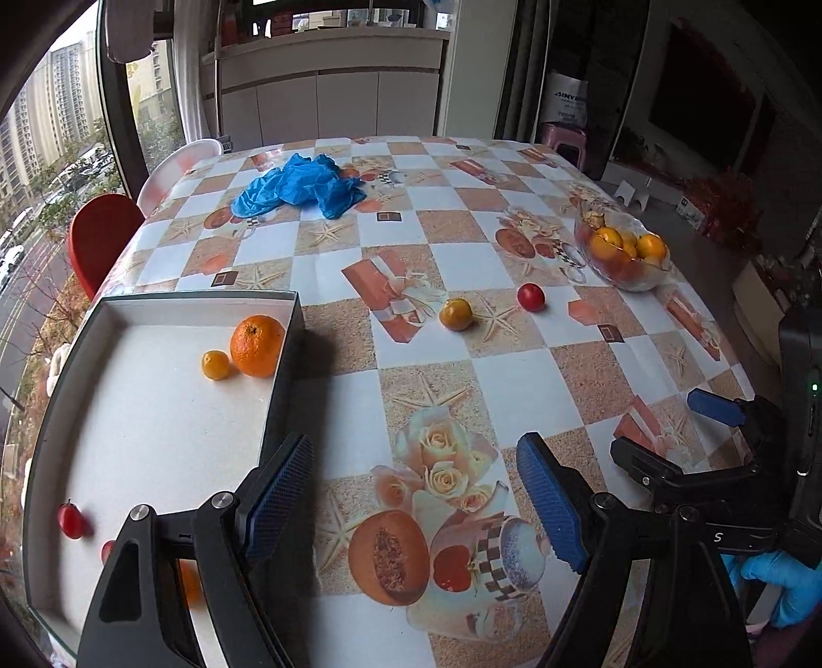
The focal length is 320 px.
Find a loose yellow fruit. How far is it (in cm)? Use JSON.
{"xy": [456, 314], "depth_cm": 21.8}
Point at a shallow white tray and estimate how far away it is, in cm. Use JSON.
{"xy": [154, 411], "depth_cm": 16.4}
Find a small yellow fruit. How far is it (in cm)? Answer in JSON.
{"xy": [215, 364], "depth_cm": 17.6}
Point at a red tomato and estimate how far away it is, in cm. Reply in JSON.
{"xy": [530, 297], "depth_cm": 23.8}
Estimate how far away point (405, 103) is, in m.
1.190
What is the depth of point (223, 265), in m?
0.259
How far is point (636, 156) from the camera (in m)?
1.752
